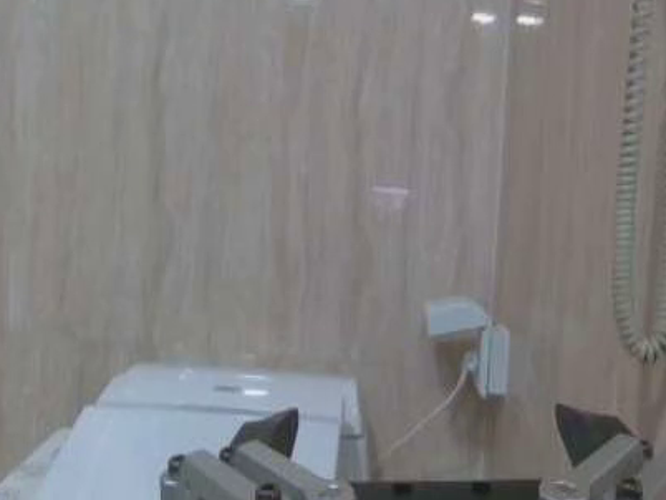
Compared with the surface at (449, 312), the surface at (408, 73) is farther from the lens by 14.0 cm.
